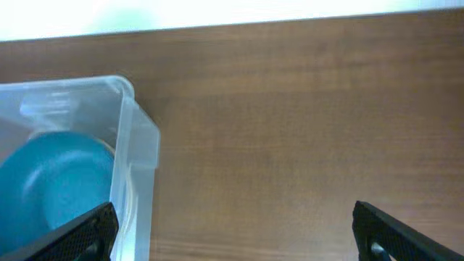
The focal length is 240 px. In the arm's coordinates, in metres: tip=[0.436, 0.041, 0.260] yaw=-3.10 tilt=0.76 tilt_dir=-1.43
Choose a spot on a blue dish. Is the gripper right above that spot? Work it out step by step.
Blue dish: pixel (55, 173)
Where the gripper would land: (248, 210)
Offset right in the image ≈ -0.295 m
Offset up in the image ≈ 0.051 m
Image right, in the arm's axes = (cos(yaw), sin(yaw)) = (cos(-3.10), sin(-3.10)) = (-0.999, -0.042)
Image up, in the arm's axes = (-sin(yaw), cos(yaw)) = (0.042, -0.999)
Move = offset right · image right + offset up · image up = -0.295 · (-0.999, -0.042) + 0.051 · (0.042, -0.999) = (0.297, -0.039) m
Goal = tip + move = (0.436, 0.041) + (0.297, -0.039) = (0.733, 0.002) m
Length of the move = √(0.297² + (-0.039)²) = 0.300 m
Lined up (within 0.02 m)? 0.300 ≥ 0.02, so no
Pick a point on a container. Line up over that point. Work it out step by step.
Container: pixel (89, 106)
Where the gripper would land: (248, 210)
Offset right in the image ≈ -0.214 m
Offset up in the image ≈ 0.135 m
Image right, in the arm's axes = (cos(yaw), sin(yaw)) = (cos(-3.10), sin(-3.10)) = (-0.999, -0.042)
Image up, in the arm's axes = (-sin(yaw), cos(yaw)) = (0.042, -0.999)
Move = offset right · image right + offset up · image up = -0.214 · (-0.999, -0.042) + 0.135 · (0.042, -0.999) = (0.219, -0.126) m
Goal = tip + move = (0.436, 0.041) + (0.219, -0.126) = (0.655, -0.085) m
Length of the move = √(0.219² + (-0.126)²) = 0.253 m
Lined up before the move (within 0.02 m)? 0.253 ≥ 0.02, so no
